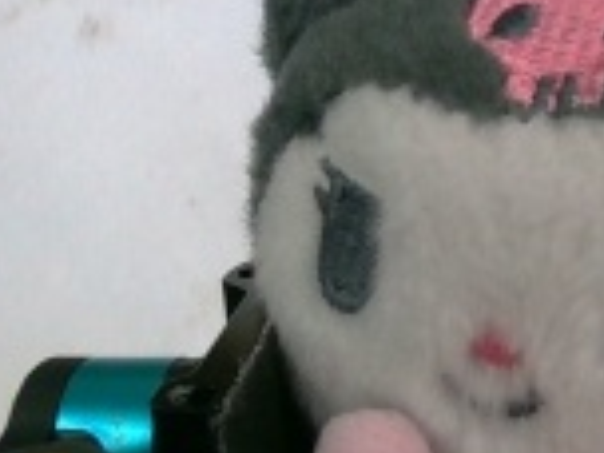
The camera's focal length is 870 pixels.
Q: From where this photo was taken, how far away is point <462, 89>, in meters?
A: 0.065 m, roughly.
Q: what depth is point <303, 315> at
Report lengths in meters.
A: About 0.074 m.
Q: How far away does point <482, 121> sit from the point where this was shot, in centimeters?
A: Its depth is about 6.3 cm.
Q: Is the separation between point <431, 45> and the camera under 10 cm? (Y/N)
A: Y
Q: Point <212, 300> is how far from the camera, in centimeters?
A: Point <212, 300> sits about 32.0 cm away.
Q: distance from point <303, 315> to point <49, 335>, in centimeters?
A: Roughly 27.9 cm in a straight line.
